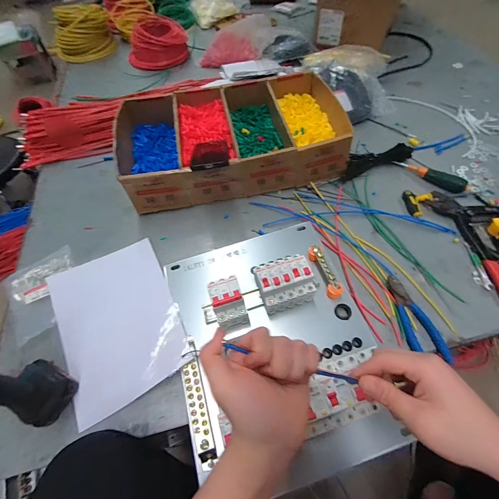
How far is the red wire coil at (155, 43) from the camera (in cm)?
105.0
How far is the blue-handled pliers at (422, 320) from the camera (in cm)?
47.7
